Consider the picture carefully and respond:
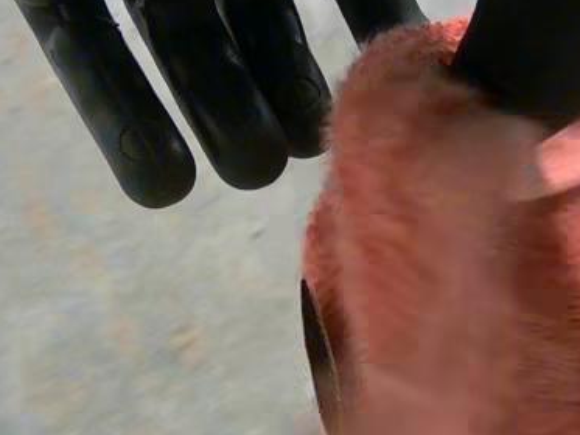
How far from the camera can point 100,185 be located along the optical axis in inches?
26.95

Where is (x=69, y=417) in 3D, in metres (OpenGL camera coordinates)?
(-0.224, -0.203, -0.639)

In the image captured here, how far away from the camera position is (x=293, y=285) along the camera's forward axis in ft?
2.248

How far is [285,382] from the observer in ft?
2.189

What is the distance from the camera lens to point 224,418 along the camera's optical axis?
653 mm

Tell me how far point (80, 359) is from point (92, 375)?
2.1 centimetres

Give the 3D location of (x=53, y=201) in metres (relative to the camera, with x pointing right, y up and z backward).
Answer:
(-0.257, 0.018, -0.676)

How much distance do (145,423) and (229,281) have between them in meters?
0.168

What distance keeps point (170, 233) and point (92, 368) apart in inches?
6.34

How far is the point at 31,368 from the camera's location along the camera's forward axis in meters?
0.643

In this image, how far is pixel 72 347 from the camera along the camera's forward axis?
2.136ft

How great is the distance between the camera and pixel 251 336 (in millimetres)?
672

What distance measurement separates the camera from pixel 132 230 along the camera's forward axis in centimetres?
67.9

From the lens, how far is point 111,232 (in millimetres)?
677

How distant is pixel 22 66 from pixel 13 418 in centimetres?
38.2

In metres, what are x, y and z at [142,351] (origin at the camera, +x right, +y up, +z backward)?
(-0.155, -0.141, -0.657)

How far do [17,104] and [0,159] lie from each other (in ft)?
0.212
